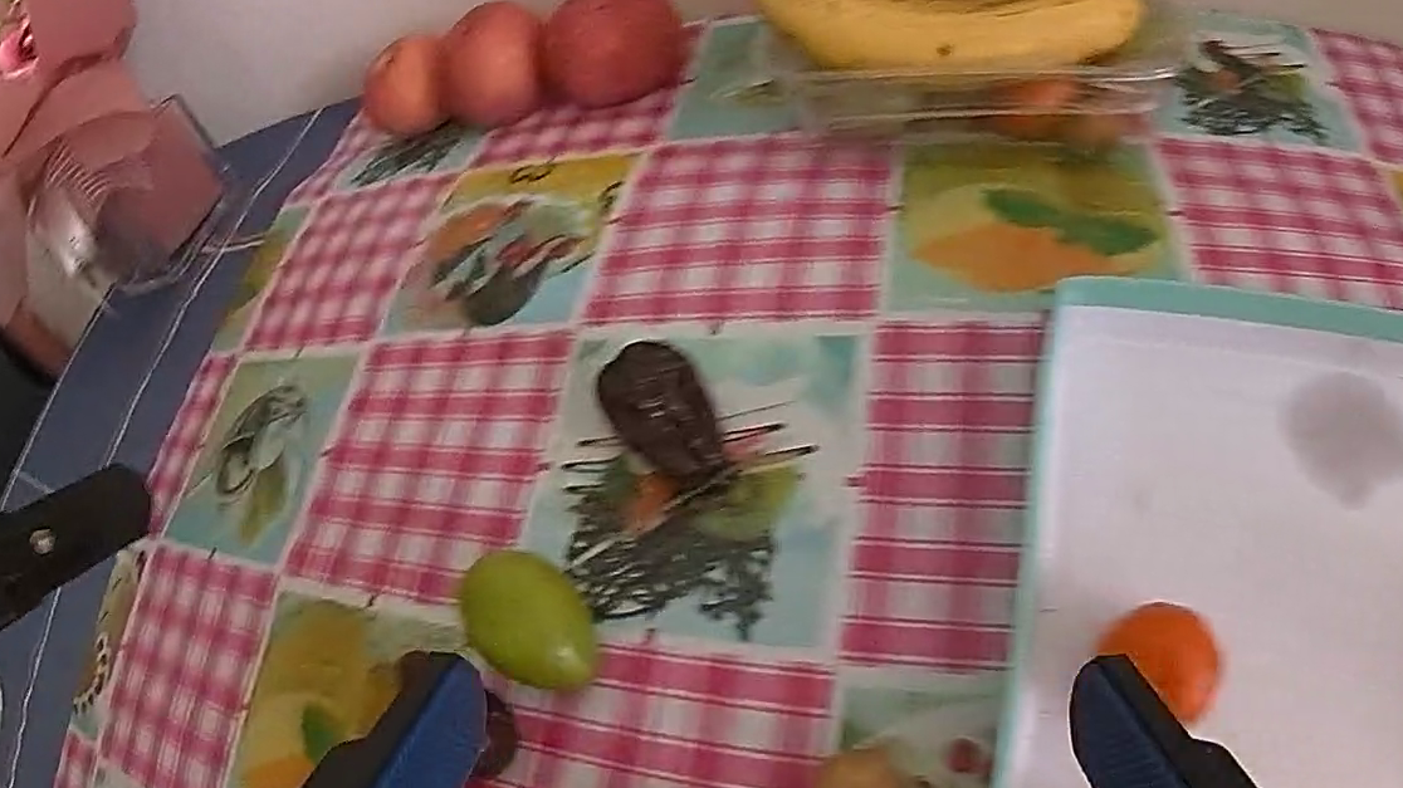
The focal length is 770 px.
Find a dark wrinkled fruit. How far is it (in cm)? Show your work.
Pixel: (653, 394)
Opposite edges: (626, 345), (697, 487)
Apparent size = √((697 − 626)² + (487 − 345)²) = 159 px
Physical size ≈ 5.4 cm
Depth = focal length × physical size ÷ apparent size = 770 × 5.4 ÷ 159 = 26.2 cm
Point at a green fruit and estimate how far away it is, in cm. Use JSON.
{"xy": [527, 620], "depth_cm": 22.0}
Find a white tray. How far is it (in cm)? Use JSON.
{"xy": [1352, 484], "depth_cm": 19.9}
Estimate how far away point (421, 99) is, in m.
0.415
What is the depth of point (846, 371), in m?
0.270
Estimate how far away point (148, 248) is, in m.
0.433
